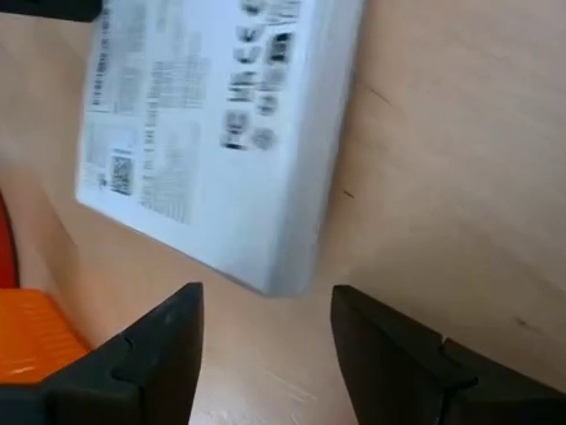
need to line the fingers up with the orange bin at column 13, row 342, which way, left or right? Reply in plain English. Confirmed: left.
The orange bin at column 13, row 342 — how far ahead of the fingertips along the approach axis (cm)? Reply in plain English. About 8.7cm.
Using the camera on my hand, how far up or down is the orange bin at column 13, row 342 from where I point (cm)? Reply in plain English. You need 7.3cm down.
